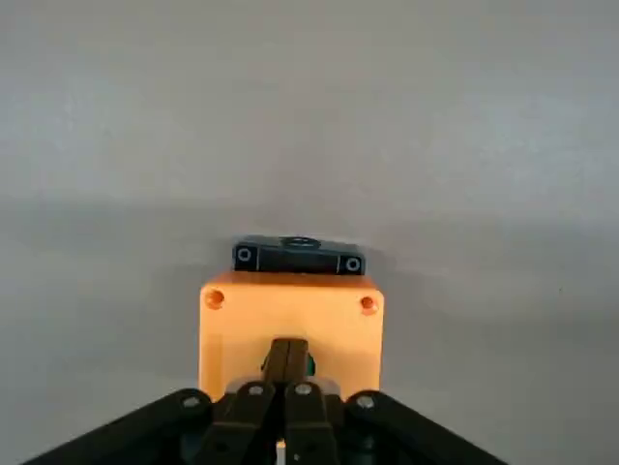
**From pixel x=410, y=85, how far is the box at pixel x=290, y=310? Answer in a sentence.**
A string stretched from pixel x=410, y=85 to the box at pixel x=290, y=310 would measure 0.143 metres.

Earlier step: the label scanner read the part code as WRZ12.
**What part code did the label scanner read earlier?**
The label scanner read the part code WRZ12.

**Depth to pixel x=410, y=85, please. Tell me briefly.**
The picture puts pixel x=410, y=85 at a depth of 0.212 metres.

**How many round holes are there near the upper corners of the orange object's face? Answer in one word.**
Two

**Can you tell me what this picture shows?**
A black gripper reaches toward an orange block-like object with a dark part attached at its far end, on a plain grey surface.

**Are the camera and pixel x=224, y=234 separated by more than 0.5 metres?**
Nope.

**How much more depth does pixel x=61, y=238 have than pixel x=389, y=424? Answer in a sentence.**
The offset in depth of pixel x=61, y=238 relative to pixel x=389, y=424 is 0.133 metres.

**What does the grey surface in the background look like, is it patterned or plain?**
It is plain and smooth-looking, with soft patches of light and shadow.

